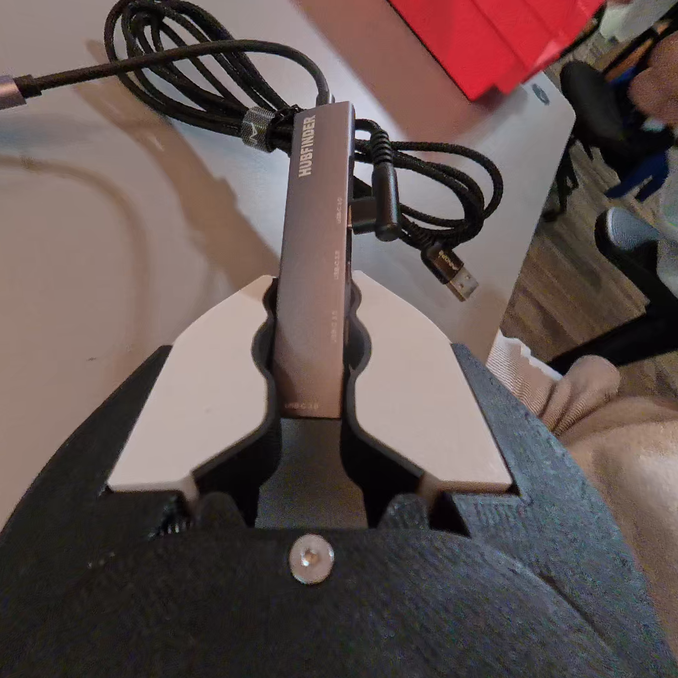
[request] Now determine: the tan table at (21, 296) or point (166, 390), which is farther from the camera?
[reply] the tan table at (21, 296)
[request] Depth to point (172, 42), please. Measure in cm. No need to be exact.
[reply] 18 cm
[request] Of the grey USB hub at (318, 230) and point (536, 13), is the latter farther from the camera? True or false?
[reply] true
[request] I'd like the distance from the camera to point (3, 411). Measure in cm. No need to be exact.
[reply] 11 cm
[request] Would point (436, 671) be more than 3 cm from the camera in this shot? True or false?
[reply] true
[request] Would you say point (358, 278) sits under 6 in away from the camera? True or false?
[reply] true
